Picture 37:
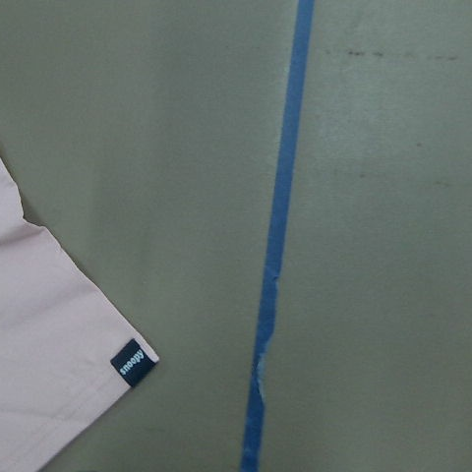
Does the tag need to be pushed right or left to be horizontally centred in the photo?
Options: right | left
right
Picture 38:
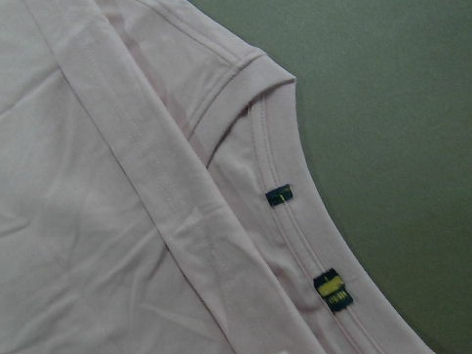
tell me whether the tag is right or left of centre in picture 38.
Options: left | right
right
